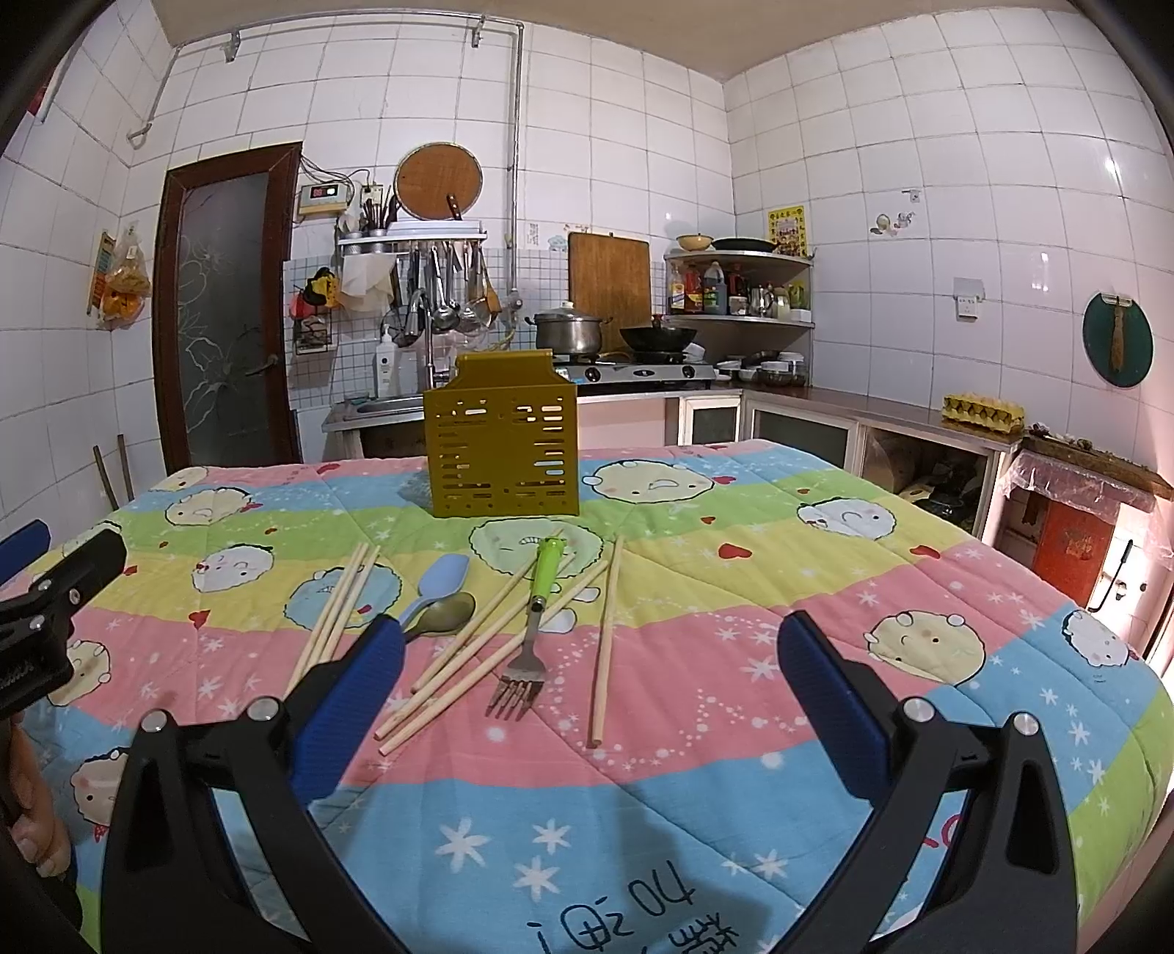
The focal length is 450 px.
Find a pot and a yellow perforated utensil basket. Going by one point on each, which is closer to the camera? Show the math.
Pot: at (564, 329), depth: about 153.8 cm
Yellow perforated utensil basket: at (503, 425), depth: about 43.1 cm
Depths: 43.1 < 153.8
Closer to the camera: yellow perforated utensil basket
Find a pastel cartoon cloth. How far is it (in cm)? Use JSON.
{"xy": [711, 816], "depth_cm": 13.6}
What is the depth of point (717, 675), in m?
0.218
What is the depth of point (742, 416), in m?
1.754
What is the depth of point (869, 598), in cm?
26.3
